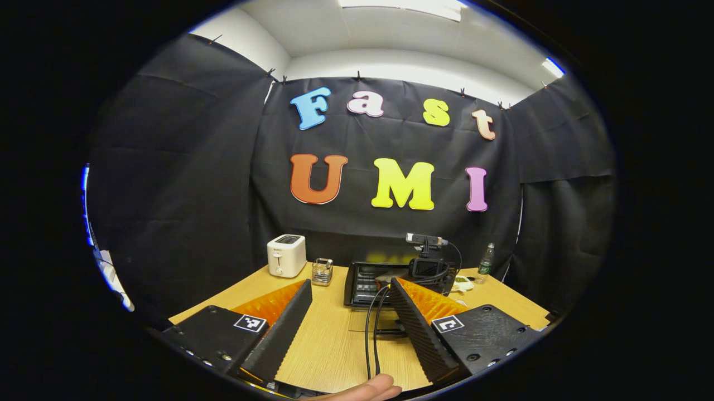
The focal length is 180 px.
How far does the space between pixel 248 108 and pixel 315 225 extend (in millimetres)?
831

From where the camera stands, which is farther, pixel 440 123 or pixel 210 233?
pixel 440 123

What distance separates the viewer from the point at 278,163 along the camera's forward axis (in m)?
0.864

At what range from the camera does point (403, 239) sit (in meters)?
0.832

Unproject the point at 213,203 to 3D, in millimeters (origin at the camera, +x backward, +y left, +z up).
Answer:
(-613, 634, 8)

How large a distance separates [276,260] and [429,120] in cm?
113.5

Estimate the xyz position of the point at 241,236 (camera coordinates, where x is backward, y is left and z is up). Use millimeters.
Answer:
(-777, 590, -189)

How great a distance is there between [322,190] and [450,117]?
3.087 feet

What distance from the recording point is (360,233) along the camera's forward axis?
33.22 inches

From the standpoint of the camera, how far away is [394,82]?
889mm

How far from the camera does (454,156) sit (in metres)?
0.856

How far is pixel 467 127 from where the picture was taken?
0.856 meters

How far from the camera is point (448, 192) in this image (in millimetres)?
837

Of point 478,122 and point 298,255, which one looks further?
point 478,122

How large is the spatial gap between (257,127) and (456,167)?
1140mm

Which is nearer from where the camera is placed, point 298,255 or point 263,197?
point 298,255

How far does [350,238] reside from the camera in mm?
844

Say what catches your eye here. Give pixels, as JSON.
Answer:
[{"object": "table", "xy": [334, 345]}]
